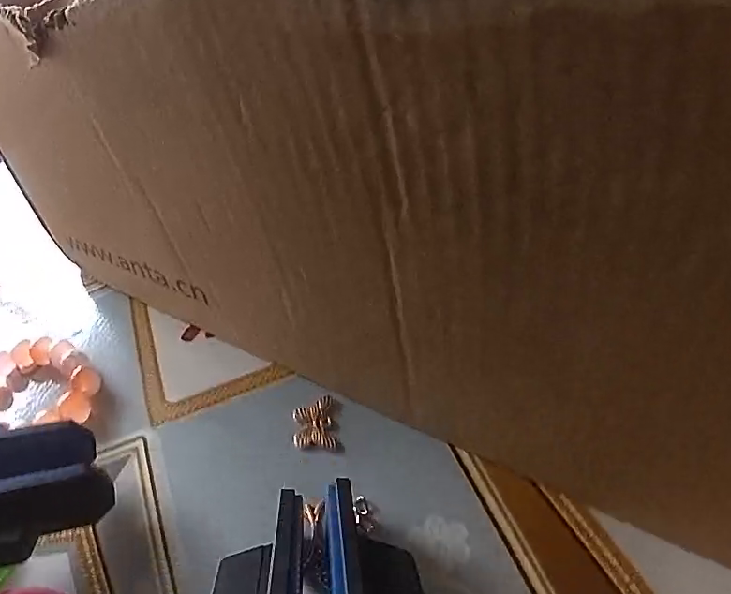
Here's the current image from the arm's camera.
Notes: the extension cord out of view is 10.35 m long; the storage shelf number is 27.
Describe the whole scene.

A large brown cardboard box printed with "www.anta.cn" takes up most of the top and right of the view. Below it, a pale blue-grey surface with gold-framed patterns holds a ring of peach-coloured beads and a few small metal charms. The dark jaws of a gripper come in from the bottom, and bright light falls at the left.

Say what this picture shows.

A gripper is reaching toward small metal charms on a patterned surface, with a big cardboard box filling the upper part of the view.

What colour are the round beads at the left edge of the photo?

Peachy orange

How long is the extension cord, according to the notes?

The extension cord is 10.35 m long.

Can you tell how far pixel <612, 373> is from the camera (millimeters)? Just the number.

83

Which one is farther, camera-wise: the butterfly charm near <317, 424> or pixel <707, 300>?

butterfly charm near <317, 424>

